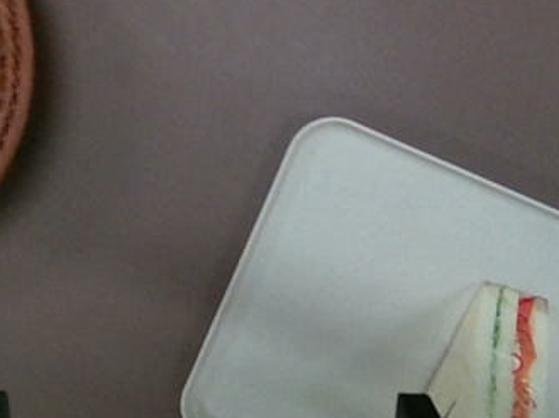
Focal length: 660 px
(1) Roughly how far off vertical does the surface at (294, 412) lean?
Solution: 90°
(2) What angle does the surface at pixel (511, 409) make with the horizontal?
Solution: 47°
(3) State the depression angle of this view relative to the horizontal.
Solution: 83°
